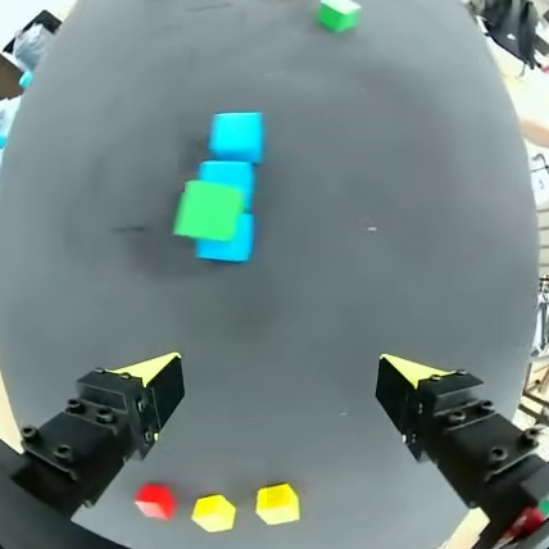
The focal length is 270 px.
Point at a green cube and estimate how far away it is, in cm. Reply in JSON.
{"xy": [208, 212], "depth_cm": 13.9}
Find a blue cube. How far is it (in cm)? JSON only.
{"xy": [236, 135], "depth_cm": 16.9}
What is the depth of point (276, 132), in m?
0.199
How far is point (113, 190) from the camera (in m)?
0.198
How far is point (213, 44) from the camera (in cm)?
20.1
